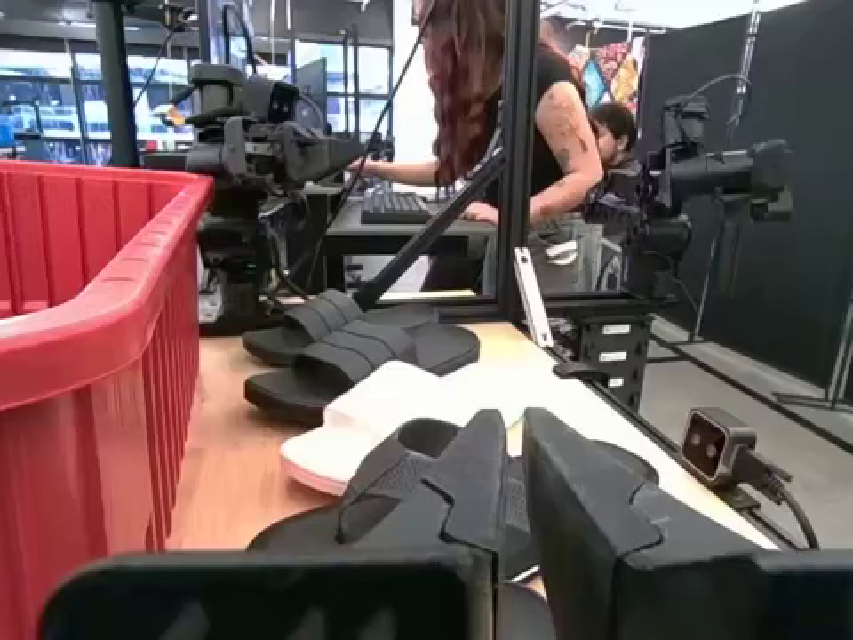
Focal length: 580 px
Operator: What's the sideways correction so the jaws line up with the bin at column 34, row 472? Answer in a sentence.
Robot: The left/right displacement of the bin at column 34, row 472 relative to the tool tip is 12.1 centimeters left.
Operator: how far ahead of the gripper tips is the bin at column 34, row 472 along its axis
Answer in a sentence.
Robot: Along the tool axis, the bin at column 34, row 472 sits beyond the tool tip by 3.0 centimeters.
